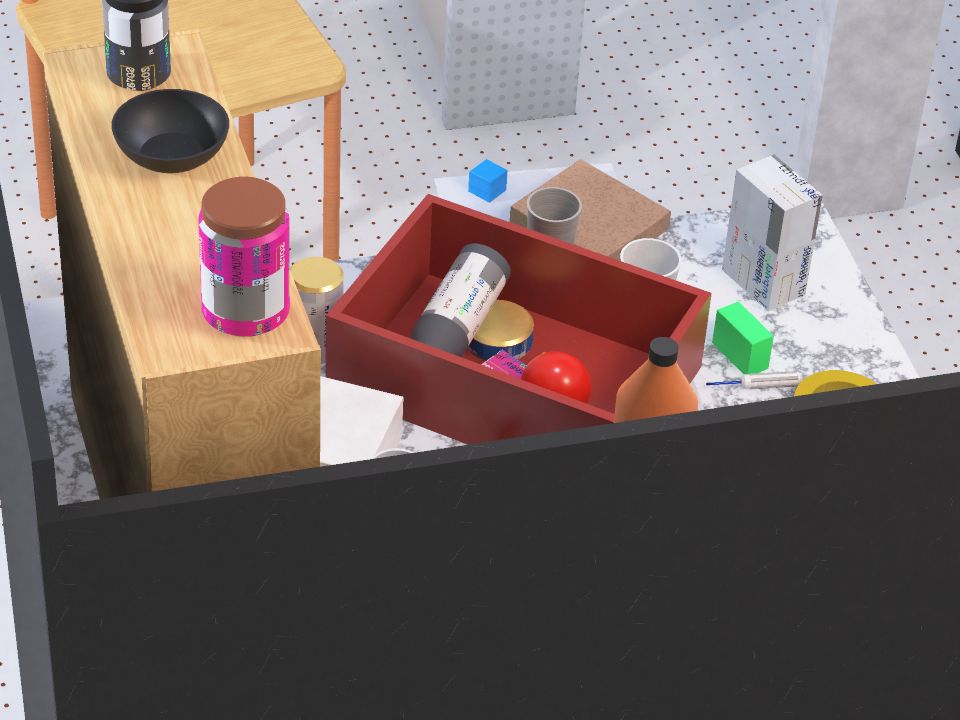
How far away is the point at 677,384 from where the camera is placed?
2.722 meters

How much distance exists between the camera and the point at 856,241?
4631 millimetres

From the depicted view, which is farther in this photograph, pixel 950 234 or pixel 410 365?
pixel 950 234

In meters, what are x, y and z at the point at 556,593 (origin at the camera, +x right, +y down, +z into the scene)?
(0.077, 0.235, 2.596)

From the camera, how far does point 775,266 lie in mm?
3178

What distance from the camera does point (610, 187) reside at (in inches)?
131.78

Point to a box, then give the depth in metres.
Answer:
(771, 232), 3.159 metres

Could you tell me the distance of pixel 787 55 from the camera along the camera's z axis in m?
5.043

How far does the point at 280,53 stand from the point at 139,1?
1.597 metres

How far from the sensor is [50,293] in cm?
442.6

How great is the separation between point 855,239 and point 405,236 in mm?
1697

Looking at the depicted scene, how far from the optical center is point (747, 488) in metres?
2.562

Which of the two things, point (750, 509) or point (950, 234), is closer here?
point (750, 509)

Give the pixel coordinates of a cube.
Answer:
(487, 180)

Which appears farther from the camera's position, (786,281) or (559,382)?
(786,281)

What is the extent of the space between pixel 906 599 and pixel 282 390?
2.480 feet

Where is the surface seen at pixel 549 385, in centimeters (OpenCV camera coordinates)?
(8.0, 2.9, 297.3)

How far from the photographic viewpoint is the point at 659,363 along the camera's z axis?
2.703 m

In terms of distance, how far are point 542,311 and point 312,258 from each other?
1.011ft
